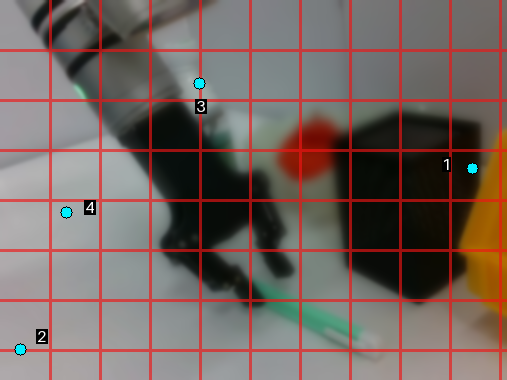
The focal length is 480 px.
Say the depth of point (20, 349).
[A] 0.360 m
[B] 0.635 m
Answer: A
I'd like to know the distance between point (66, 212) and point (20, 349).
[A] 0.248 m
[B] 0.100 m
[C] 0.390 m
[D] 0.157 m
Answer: A
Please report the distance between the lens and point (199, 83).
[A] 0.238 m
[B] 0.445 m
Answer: B
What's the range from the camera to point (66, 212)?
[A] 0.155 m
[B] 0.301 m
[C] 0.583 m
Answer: C
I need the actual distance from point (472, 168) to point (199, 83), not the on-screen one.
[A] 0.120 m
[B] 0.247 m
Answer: B
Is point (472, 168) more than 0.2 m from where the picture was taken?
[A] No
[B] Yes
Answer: B
